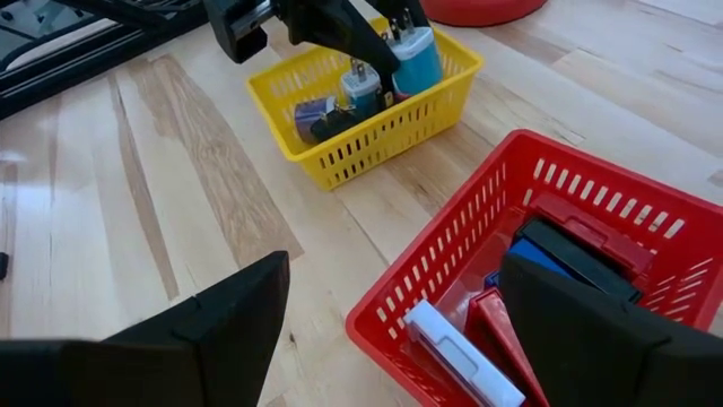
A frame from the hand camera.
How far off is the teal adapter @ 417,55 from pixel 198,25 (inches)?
15.5 inches

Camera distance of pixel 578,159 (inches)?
7.7 inches

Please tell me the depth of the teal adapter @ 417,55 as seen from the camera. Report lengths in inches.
9.4 inches

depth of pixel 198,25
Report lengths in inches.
19.6 inches

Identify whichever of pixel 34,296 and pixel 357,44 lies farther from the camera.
Pixel 34,296

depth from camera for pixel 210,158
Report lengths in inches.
13.2 inches

